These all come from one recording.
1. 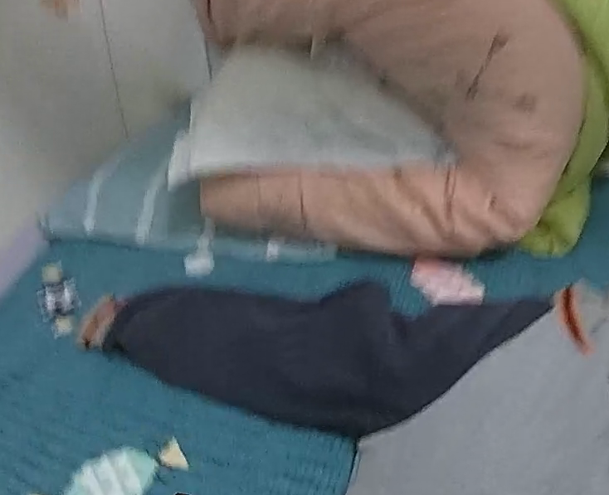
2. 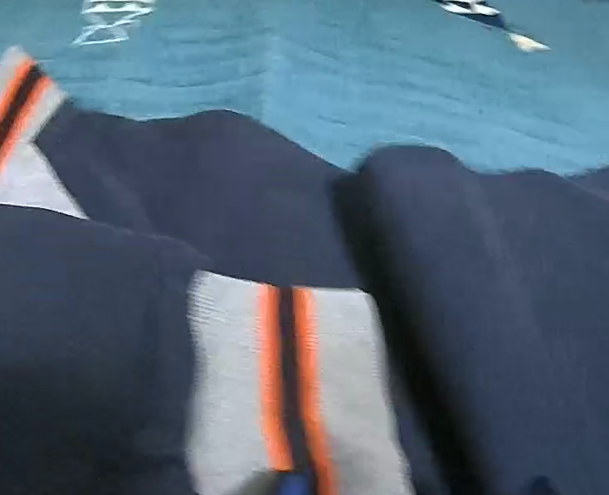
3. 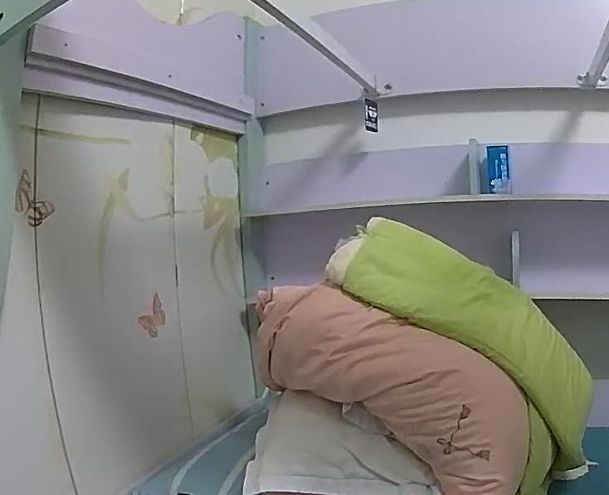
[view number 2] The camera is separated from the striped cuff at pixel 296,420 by 12.7 cm.
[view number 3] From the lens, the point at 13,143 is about 74.8 cm away.
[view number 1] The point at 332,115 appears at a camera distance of 60.3 cm.
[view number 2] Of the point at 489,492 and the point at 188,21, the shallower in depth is the point at 489,492.
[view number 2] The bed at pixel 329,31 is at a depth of 26.8 cm.
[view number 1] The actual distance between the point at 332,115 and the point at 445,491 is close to 43.6 cm.
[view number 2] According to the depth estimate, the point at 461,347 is 13.4 cm from the camera.
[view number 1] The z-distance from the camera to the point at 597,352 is 44.2 cm.
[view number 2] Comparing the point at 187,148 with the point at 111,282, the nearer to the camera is the point at 111,282.
